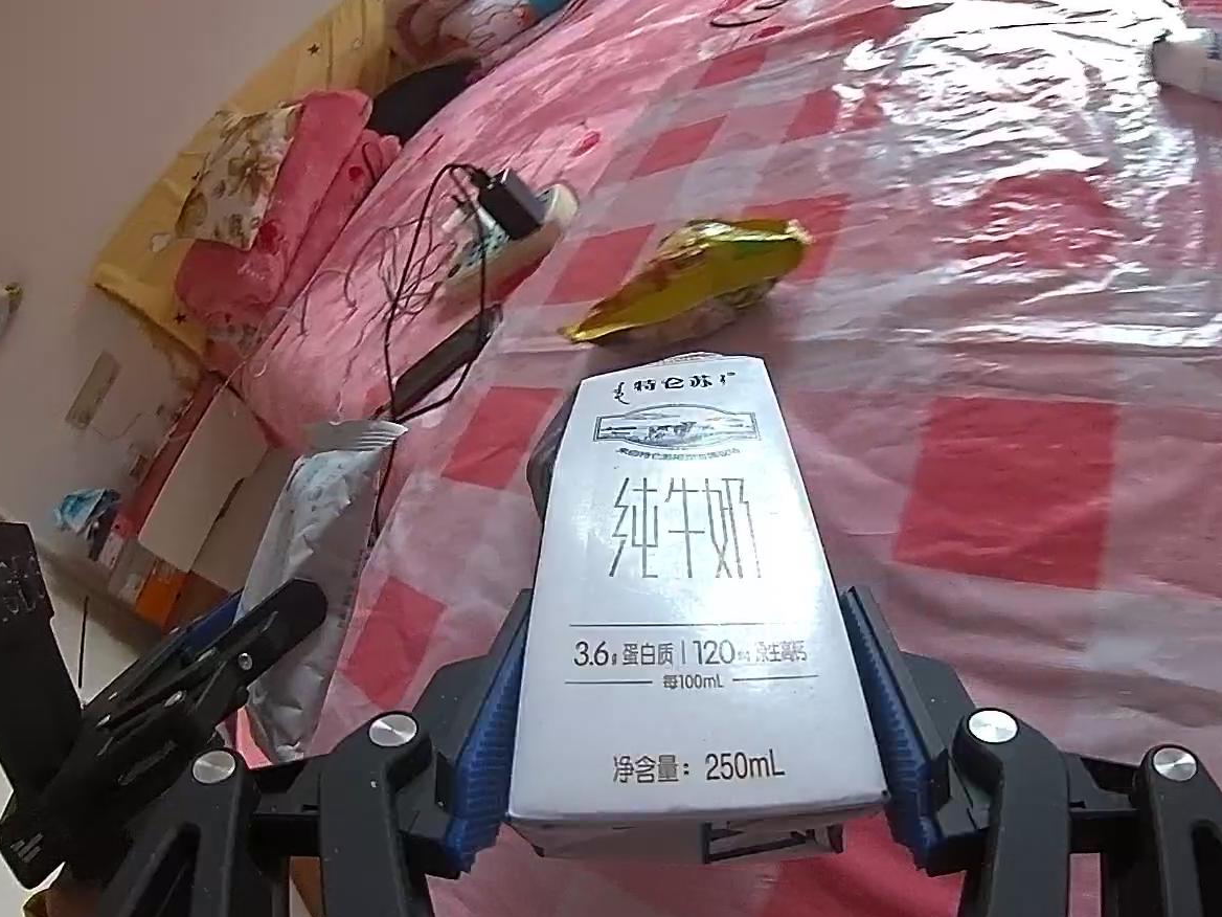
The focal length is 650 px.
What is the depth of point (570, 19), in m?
1.60
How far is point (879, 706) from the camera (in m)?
0.09
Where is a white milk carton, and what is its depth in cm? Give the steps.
Pixel: (685, 598)
Edge pixels: (532, 594), (843, 618)
Size in pixels = sqrt((843 - 532)^2 + (618 - 594)^2) = 312 px
True size: about 5.3 cm
Distance from the camera = focal length * true size / size in pixels = 650 * 5.3 / 312 = 11.0 cm
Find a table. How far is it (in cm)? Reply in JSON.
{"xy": [1167, 399], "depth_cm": 14.4}
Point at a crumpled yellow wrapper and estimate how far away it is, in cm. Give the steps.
Pixel: (697, 266)
Edge pixels: (655, 250), (723, 325)
Size in pixels = sqrt((723 - 655)^2 + (325 - 250)^2) = 101 px
True size: about 3.9 cm
Distance from the camera = focal length * true size / size in pixels = 650 * 3.9 / 101 = 25.1 cm
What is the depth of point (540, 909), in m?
0.15
